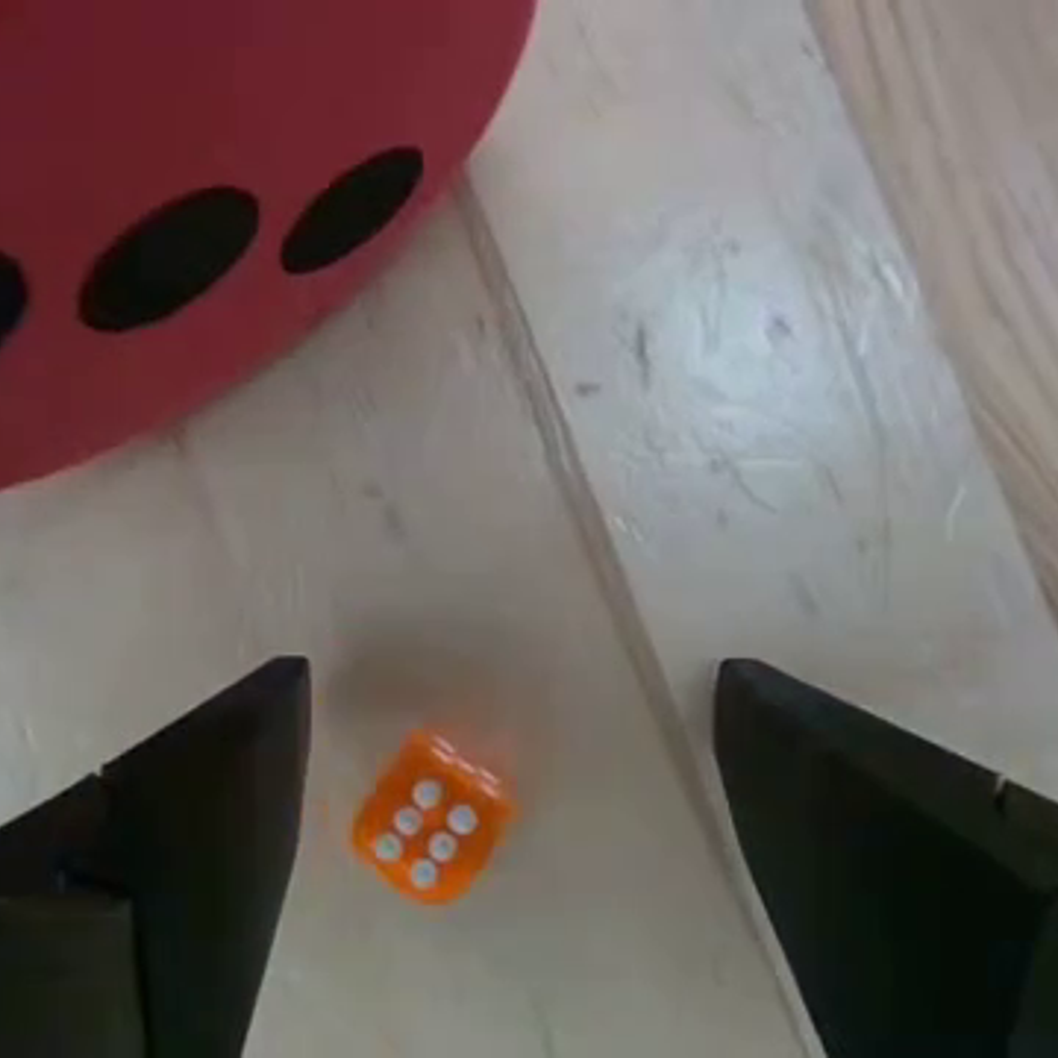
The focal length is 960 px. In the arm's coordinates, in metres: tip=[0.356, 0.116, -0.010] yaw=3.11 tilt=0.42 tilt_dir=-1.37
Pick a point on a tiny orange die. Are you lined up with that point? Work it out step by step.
Tiny orange die: pixel (430, 815)
Where the gripper would land: (516, 691)
Error right in the image ≈ -0.011 m
Error up in the image ≈ -0.013 m
Image right, in the arm's axes = (cos(yaw), sin(yaw)) = (cos(3.11), sin(3.11)) = (-1.000, 0.032)
Image up, in the arm's axes = (-sin(yaw), cos(yaw)) = (-0.032, -1.000)
Move = error right · image right + error up · image up = -0.011 · (-1.000, 0.032) + (-0.013) · (-0.032, -1.000) = (0.011, 0.013) m
New position = tip + move = (0.356, 0.116) + (0.011, 0.013) = (0.367, 0.129) m
Length of the move = √(0.011² + 0.013²) = 0.017 m
Lined up (within 0.02 m)? 0.017 < 0.02, so yes
